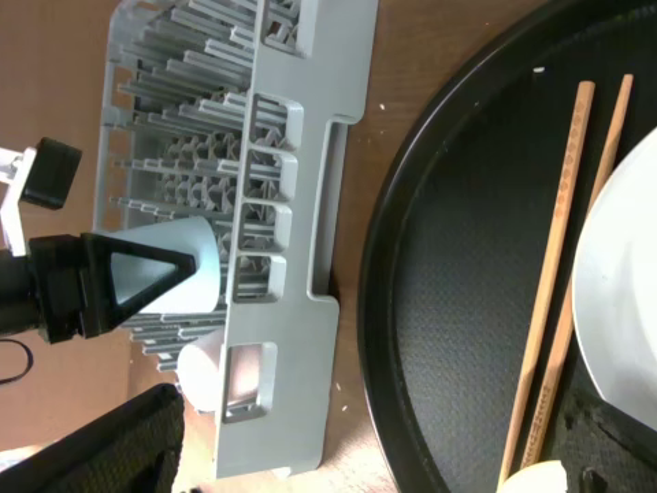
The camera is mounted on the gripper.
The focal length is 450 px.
Prompt: how much further does the gripper need to advance to be level with the round black tray at (459, 228)
Measure in m.
Response: 0.21 metres.

Prompt: Quick one: lateral offset from the jaws to the round black tray at (459, 228), in m?
Response: Right: 0.06 metres.

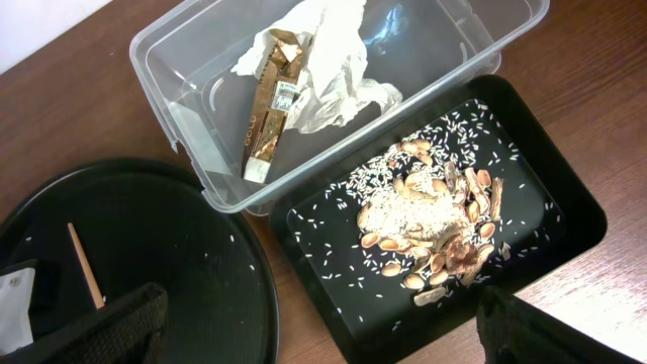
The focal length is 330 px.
Prompt: how much further does the gripper need to advance to be level with the shallow black rectangular tray at (380, 328)
Measure in m.
Response: 0.17 metres.

Prompt: Quick one: lateral offset from the jaws to the shallow black rectangular tray at (380, 328), in m?
Response: Right: 0.06 metres.

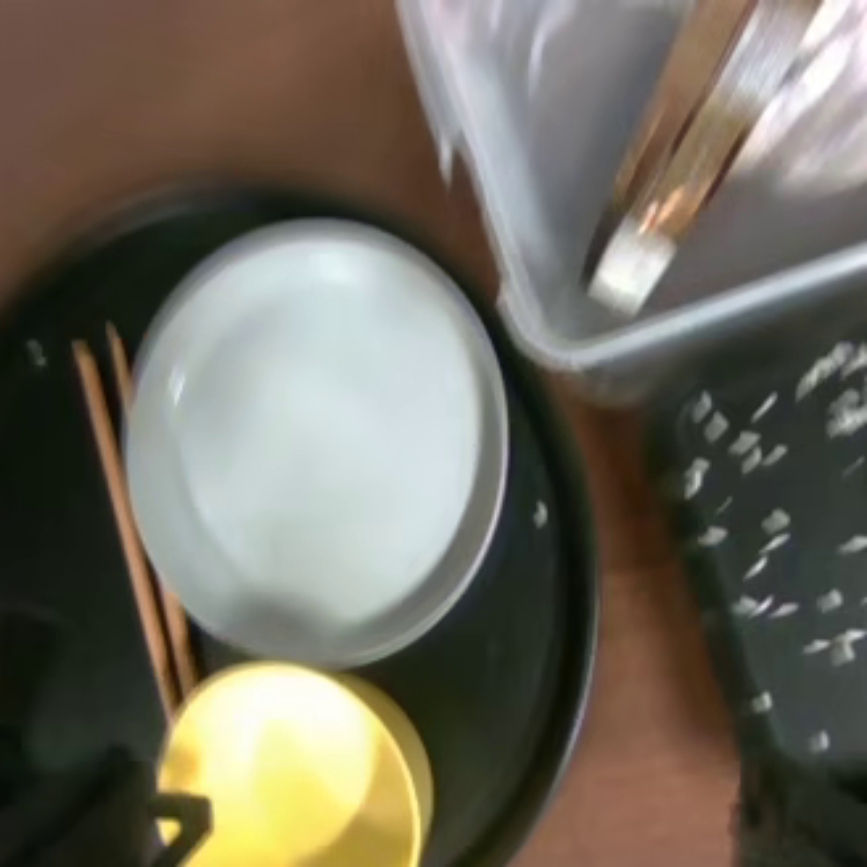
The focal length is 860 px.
Prompt: how much further does the gripper need to advance to be level with the yellow bowl at (294, 744)
Measure in m.
Response: 0.23 metres.

Prompt: Quick one: lateral offset from the jaws to the yellow bowl at (294, 744), in m?
Response: Left: 0.07 metres.

